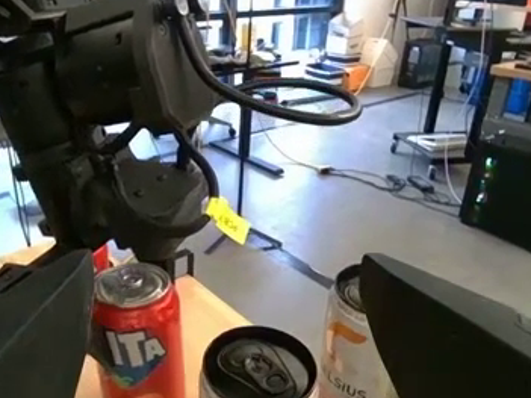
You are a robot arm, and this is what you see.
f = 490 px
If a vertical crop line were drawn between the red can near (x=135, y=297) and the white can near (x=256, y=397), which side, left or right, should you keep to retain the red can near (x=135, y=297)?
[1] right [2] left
2
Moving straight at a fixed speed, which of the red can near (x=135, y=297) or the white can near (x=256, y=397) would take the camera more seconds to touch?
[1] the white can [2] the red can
2
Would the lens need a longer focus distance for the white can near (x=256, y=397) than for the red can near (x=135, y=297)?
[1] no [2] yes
1
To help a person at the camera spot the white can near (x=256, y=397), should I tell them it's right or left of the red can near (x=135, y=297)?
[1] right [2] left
1
